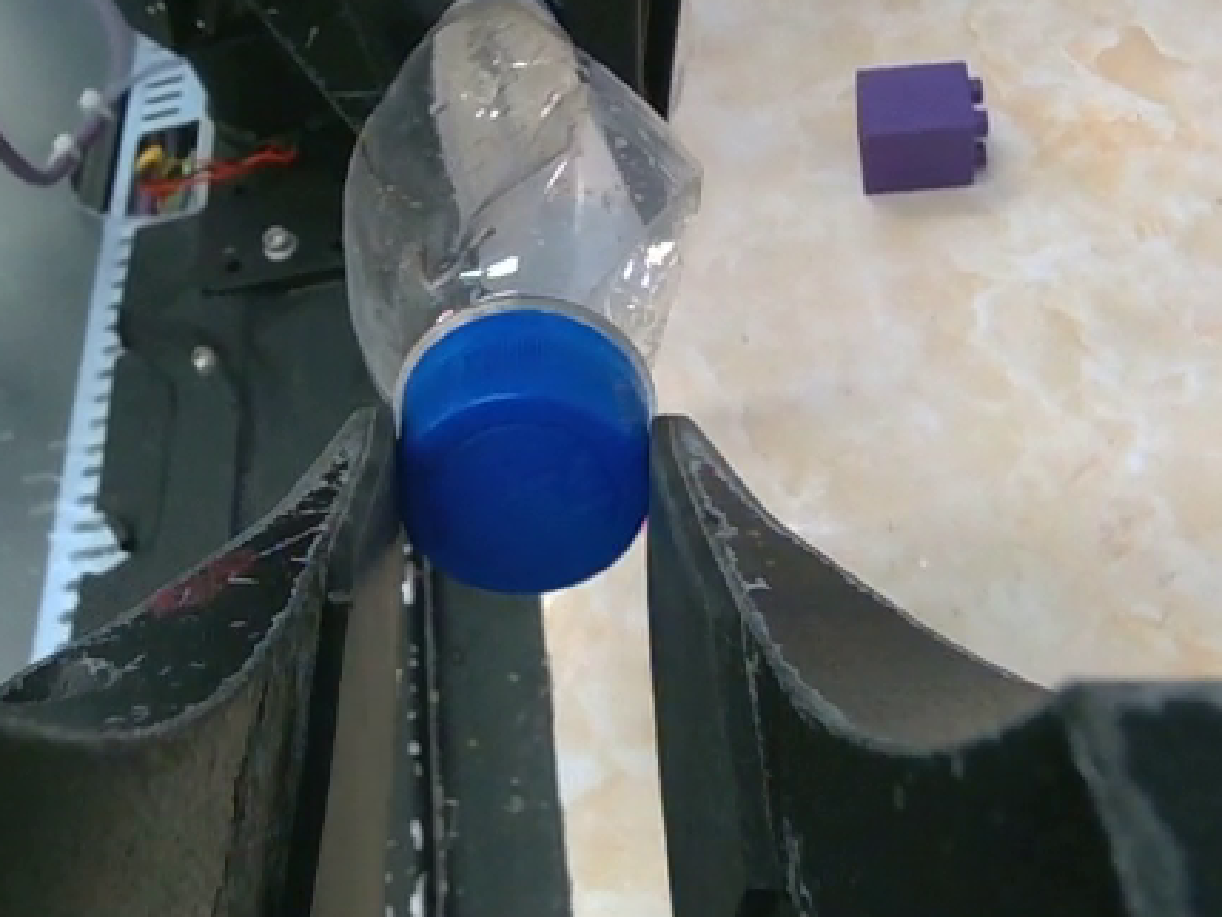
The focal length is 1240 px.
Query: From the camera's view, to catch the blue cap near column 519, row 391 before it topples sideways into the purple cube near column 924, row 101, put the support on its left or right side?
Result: right
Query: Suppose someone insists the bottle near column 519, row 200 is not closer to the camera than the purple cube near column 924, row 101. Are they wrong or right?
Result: wrong
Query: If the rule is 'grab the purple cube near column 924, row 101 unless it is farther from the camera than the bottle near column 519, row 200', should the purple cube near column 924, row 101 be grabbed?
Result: no
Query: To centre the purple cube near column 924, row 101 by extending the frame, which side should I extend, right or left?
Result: right
